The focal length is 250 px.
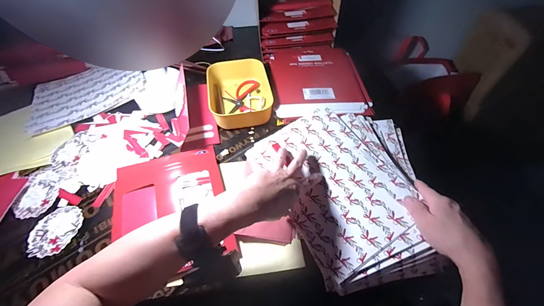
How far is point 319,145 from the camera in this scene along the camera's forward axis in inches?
18.29

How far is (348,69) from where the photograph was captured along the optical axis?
63.2 centimetres

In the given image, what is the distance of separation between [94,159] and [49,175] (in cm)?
8.7

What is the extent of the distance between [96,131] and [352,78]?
1.975 ft

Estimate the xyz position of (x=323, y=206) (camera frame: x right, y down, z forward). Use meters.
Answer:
(0.085, 0.089, 0.411)

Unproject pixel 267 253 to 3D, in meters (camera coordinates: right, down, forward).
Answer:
(-0.007, 0.161, 0.398)

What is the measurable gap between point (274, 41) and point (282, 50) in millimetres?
39

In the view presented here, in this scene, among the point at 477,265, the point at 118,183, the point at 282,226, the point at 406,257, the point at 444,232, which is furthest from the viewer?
the point at 118,183

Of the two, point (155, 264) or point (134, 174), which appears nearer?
point (155, 264)

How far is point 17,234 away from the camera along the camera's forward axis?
0.413 metres

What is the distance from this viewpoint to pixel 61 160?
19.21 inches

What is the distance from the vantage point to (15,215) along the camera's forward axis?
0.423m

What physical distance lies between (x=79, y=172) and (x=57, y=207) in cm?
7.1

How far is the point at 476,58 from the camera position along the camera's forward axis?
92.0cm

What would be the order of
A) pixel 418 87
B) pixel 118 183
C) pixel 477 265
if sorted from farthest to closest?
pixel 418 87 > pixel 118 183 > pixel 477 265

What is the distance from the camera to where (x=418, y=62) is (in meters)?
1.010

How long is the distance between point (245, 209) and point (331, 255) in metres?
0.161

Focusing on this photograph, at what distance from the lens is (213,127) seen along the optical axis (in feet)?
1.794

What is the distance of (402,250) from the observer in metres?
0.345

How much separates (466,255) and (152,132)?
58.2cm

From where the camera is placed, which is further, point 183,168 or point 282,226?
point 183,168

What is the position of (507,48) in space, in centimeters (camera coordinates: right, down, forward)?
(80.7, -35.9, 84.4)
